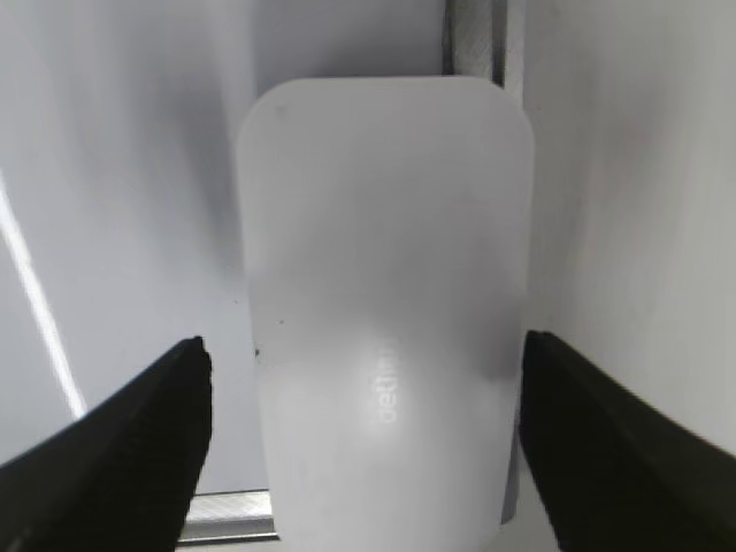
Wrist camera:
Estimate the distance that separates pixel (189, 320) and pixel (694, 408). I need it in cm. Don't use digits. seventeen centimetres
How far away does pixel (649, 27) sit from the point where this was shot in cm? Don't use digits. fifteen centimetres
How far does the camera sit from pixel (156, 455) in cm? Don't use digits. nine centimetres
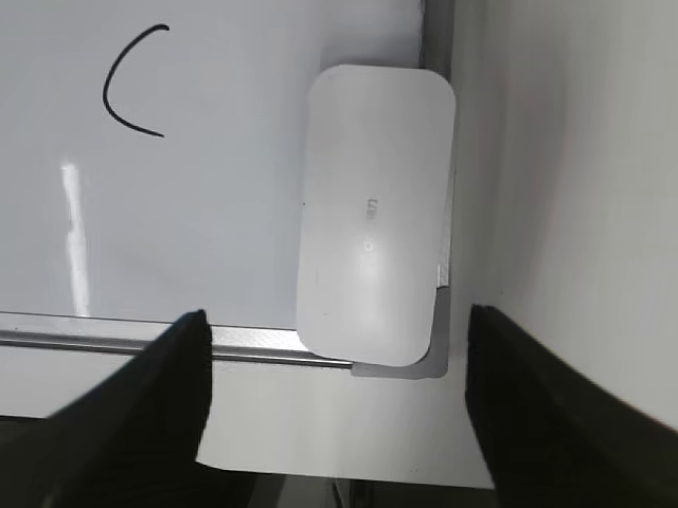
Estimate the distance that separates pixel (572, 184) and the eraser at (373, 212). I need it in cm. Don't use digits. ten centimetres
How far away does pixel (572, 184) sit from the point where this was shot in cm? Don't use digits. twenty-five centimetres
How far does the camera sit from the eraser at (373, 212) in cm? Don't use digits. twenty-three centimetres
